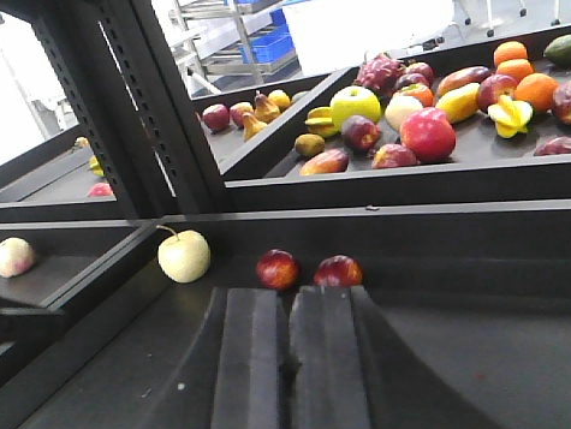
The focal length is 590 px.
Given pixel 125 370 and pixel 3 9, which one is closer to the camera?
pixel 125 370

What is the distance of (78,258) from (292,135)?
53.7cm

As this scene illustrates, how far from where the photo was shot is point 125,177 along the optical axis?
3.544 ft

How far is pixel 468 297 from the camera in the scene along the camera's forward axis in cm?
70.9

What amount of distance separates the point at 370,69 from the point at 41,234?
0.84m

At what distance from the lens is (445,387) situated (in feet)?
0.29

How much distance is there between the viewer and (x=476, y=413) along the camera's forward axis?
0.08 metres

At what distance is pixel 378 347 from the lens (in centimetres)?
9.3

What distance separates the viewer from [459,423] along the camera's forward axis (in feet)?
0.25

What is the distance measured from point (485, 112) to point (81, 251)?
0.84 m

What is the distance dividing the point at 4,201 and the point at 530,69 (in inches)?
59.08

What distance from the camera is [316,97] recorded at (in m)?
1.47

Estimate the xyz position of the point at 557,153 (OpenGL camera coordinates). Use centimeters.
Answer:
(37.5, 8.5, -82.4)

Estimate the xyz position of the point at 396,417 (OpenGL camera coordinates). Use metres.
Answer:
(0.014, -0.026, -0.078)

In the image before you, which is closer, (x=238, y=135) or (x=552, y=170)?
(x=552, y=170)

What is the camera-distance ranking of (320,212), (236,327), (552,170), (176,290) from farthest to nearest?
(176,290) → (320,212) → (552,170) → (236,327)

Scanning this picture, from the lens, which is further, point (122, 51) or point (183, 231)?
point (183, 231)

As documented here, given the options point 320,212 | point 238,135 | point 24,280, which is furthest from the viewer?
point 238,135

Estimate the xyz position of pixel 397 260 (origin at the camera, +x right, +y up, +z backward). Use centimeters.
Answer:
(15.3, -6.2, -82.5)

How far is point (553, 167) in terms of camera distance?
77.7 centimetres

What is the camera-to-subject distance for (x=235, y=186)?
107.5 cm

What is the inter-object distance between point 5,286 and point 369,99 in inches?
32.68

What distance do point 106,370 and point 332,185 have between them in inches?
16.96
